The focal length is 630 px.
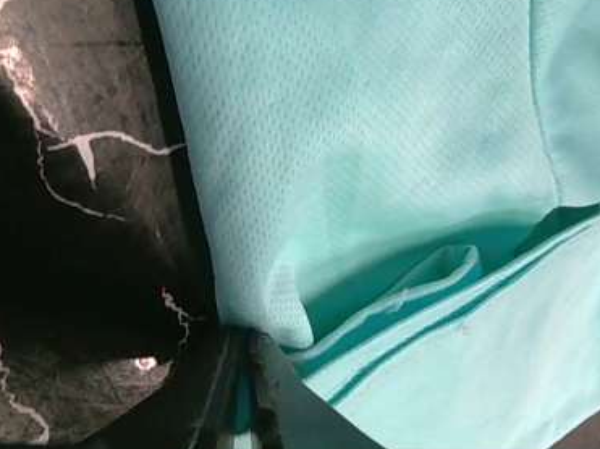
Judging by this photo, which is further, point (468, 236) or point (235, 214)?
point (468, 236)

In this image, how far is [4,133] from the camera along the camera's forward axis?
0.094 meters

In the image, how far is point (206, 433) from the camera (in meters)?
0.093

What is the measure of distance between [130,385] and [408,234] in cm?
7.6

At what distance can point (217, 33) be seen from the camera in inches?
4.00

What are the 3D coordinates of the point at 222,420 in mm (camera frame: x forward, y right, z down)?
(108, -14, 34)

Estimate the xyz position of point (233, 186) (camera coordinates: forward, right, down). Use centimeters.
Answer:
(11.7, -1.2, -0.7)

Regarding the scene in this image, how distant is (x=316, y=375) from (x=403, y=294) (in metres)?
0.032

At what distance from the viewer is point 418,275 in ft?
0.560

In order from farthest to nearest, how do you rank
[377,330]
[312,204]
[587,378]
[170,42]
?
[587,378] > [377,330] > [312,204] > [170,42]

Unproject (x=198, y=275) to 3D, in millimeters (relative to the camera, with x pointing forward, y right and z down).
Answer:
(135, -22, 11)

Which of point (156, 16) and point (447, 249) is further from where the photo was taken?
point (447, 249)

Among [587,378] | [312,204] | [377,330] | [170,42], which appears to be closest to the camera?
[170,42]

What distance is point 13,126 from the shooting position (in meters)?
0.095

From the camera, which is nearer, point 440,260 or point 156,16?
point 156,16

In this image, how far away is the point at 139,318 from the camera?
0.130 m

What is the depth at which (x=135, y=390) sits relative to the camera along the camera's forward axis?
0.453 ft

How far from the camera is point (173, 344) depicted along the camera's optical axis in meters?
0.140

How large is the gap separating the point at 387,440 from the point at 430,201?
0.088m

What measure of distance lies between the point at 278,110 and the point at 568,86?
8.9cm

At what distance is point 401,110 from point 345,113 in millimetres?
16

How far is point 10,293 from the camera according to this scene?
0.107m

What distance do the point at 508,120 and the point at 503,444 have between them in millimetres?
170
